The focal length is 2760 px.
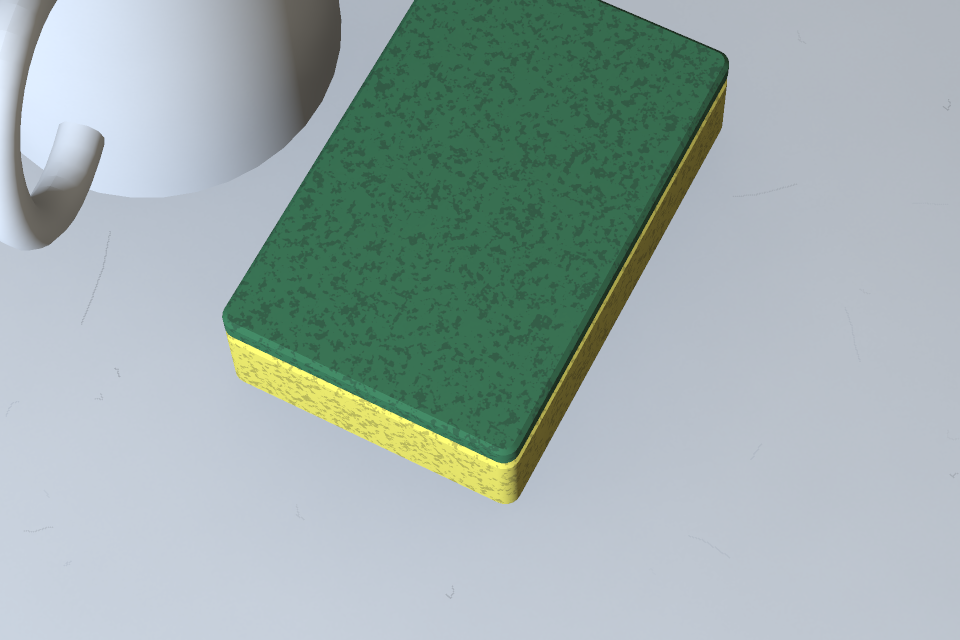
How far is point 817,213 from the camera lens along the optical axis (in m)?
0.580

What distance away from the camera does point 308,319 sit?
0.541 metres

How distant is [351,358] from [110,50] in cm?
7.5

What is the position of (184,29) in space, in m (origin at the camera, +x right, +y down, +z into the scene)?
(-0.057, -0.056, 0.529)

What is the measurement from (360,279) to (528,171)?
0.041 metres

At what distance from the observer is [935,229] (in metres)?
0.578

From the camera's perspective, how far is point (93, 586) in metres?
0.548

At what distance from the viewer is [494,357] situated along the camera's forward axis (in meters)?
0.536

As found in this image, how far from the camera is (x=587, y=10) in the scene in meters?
0.569

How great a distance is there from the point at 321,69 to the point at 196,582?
0.114m

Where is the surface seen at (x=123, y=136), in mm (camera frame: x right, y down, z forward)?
(-73, -37, 561)

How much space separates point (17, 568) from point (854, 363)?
0.174 m

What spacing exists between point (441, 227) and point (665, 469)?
0.067 meters

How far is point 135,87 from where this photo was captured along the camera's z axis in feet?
1.783

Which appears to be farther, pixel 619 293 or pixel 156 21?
pixel 619 293

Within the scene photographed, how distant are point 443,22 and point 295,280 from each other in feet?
0.216

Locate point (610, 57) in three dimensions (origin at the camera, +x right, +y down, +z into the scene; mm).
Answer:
(27, -54, 564)

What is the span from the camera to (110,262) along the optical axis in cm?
57.9

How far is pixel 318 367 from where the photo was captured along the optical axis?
21.13 inches
